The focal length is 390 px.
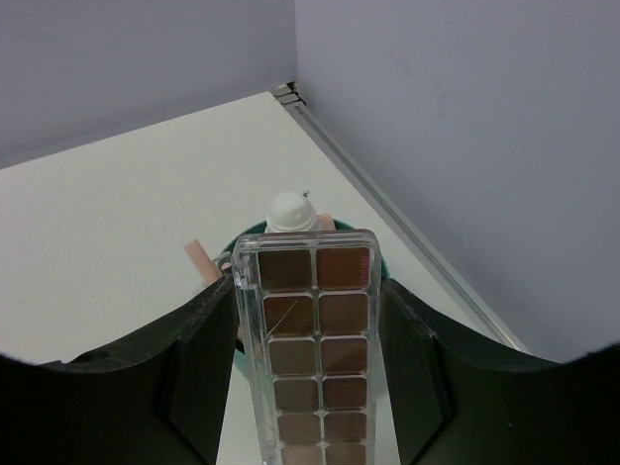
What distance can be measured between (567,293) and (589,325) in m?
0.03

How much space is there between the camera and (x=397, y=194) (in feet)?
1.79

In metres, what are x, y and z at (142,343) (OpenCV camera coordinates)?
(-0.036, 0.024, 0.082)

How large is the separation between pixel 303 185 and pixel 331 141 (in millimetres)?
126

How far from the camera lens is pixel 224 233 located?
46.8 cm

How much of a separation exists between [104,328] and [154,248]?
105 mm

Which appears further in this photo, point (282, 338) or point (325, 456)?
point (325, 456)

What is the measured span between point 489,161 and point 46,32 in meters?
0.58

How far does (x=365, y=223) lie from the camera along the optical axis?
0.47m

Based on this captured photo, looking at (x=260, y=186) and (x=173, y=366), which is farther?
(x=260, y=186)

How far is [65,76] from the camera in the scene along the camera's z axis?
558 millimetres

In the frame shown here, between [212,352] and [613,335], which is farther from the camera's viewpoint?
[613,335]

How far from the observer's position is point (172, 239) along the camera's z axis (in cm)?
46.3

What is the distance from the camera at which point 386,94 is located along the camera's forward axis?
498mm

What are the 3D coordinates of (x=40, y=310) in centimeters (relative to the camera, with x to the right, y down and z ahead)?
(-28.2, 8.1, 40.2)

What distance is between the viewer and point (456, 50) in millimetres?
376

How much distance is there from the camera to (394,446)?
0.32 m

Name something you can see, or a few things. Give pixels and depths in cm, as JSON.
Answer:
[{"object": "pink stick", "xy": [200, 260], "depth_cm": 29.8}, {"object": "small white bottle", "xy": [292, 212], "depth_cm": 25.0}]
